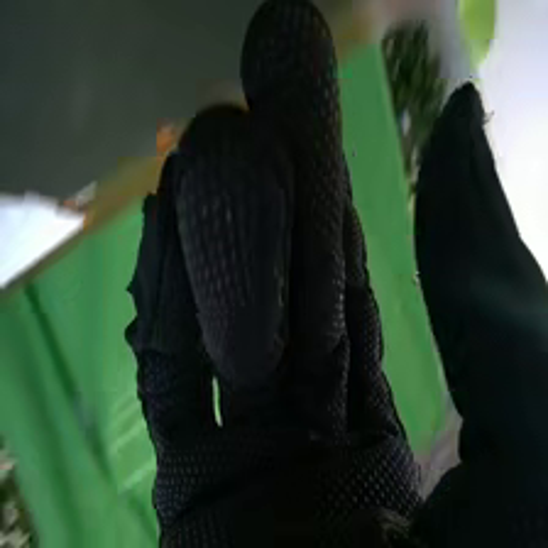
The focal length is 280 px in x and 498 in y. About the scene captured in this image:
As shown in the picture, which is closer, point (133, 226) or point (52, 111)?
point (52, 111)

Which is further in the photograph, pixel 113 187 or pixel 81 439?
pixel 81 439

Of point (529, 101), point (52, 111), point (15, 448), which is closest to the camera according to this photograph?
point (52, 111)

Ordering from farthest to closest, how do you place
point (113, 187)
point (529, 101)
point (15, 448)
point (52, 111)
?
point (529, 101) > point (15, 448) > point (113, 187) > point (52, 111)

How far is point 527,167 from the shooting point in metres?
2.454

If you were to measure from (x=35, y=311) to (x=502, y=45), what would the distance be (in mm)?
3440

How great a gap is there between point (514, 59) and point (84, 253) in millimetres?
3301

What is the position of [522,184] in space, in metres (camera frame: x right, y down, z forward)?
(2.205, -0.443, 2.461)

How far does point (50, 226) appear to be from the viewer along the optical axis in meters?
0.317

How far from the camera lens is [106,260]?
1232mm

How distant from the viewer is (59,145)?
9.10 inches

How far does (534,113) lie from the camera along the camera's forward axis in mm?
2428

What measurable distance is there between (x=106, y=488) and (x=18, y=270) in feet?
3.731

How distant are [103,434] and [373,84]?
1.564 m

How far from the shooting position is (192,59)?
0.258 m

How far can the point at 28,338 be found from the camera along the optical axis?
1.183 metres

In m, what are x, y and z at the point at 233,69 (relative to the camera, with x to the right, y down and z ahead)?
(-0.049, -0.129, 0.313)

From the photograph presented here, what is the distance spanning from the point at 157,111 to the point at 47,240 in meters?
0.184

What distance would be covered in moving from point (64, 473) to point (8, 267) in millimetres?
1189

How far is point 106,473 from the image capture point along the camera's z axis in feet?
4.080

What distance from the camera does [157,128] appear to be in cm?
31.1

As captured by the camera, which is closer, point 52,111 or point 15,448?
point 52,111

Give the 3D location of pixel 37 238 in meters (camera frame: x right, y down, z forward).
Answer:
(-0.281, -0.022, 0.322)
